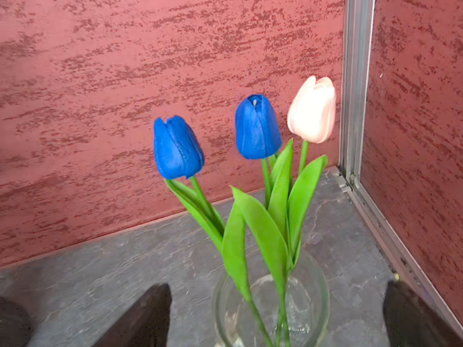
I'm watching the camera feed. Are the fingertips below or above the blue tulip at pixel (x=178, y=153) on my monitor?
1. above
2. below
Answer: 2
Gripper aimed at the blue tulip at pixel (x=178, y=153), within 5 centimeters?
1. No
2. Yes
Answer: 1
